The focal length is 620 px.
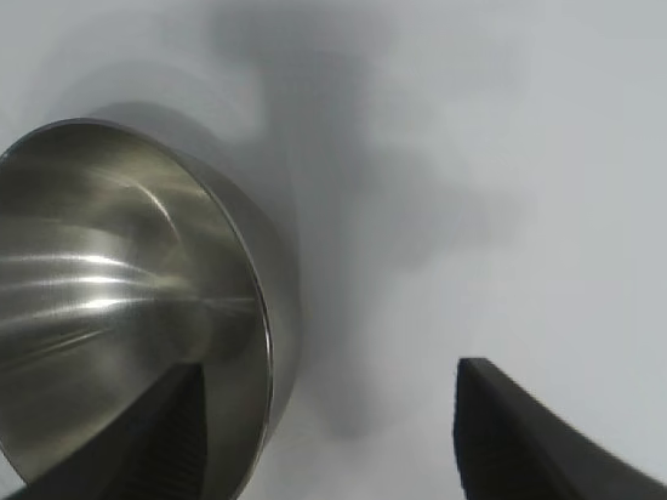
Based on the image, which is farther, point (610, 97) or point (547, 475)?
point (610, 97)

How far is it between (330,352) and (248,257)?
0.11m

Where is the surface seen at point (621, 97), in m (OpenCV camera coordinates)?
(0.128, -0.068, 0.284)

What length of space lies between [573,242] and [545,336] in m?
0.05

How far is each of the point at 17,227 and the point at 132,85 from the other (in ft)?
0.36

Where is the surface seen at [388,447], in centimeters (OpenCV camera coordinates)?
(2.9, 10.4, 33.1)

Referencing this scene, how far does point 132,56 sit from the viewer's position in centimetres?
38.2

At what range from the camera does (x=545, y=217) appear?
298 mm

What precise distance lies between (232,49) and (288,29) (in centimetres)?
3.6

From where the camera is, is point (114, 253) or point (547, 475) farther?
point (114, 253)

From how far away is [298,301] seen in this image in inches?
13.42

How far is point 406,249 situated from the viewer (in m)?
0.32

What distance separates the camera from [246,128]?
35.5 cm

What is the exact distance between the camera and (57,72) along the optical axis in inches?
15.95

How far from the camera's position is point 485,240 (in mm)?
308

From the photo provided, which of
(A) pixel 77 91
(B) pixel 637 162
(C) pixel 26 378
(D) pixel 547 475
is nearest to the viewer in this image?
(D) pixel 547 475

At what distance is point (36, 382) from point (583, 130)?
0.32 meters

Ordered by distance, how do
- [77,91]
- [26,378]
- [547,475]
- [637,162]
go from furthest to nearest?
[77,91], [26,378], [637,162], [547,475]

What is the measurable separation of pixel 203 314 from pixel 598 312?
21.2 cm

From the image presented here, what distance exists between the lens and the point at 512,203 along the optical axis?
30.3cm

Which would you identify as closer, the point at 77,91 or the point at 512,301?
the point at 512,301

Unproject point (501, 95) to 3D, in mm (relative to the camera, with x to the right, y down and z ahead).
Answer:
(81, -74, 303)

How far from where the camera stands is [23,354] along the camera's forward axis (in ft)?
1.14
